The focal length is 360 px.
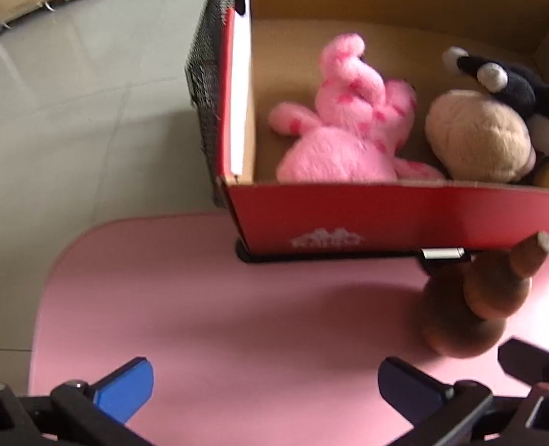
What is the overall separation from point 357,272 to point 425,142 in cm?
11.0

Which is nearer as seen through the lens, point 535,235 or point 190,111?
point 535,235

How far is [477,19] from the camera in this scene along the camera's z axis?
0.901 feet

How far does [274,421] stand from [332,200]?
0.411 feet

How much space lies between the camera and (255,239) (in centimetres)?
19.1

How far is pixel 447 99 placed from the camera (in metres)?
0.21

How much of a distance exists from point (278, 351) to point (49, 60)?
1.11m

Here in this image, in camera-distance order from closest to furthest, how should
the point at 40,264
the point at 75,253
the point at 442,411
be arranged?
the point at 442,411 < the point at 75,253 < the point at 40,264

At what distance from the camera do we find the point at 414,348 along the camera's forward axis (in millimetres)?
198

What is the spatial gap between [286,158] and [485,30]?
27.5cm

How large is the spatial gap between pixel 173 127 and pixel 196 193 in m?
0.17

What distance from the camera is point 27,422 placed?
58 mm

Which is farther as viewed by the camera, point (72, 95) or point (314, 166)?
point (72, 95)

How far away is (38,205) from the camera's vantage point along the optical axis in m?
0.57

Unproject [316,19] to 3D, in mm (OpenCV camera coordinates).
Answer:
(39, -194, 301)

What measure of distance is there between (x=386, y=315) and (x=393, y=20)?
272 mm

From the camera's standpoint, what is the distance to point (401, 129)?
0.742 ft

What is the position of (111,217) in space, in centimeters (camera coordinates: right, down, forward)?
(-26.7, -1.6, 55.2)

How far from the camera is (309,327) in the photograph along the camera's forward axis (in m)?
0.21

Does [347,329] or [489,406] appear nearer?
[489,406]

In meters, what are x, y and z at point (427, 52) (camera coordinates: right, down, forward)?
(0.141, -0.165, 0.291)

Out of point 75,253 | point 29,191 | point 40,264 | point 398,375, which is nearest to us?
point 398,375

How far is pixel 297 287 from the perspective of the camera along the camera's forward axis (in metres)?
0.22
